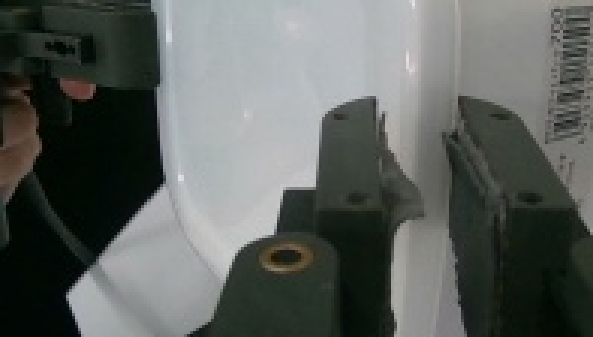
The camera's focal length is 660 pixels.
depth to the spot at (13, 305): 129.9 cm.
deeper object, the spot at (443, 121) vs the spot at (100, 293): The spot at (100, 293).
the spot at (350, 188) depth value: 7.5 cm.
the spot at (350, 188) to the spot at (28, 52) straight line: 16.9 cm.
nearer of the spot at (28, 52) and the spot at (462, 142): The spot at (462, 142).
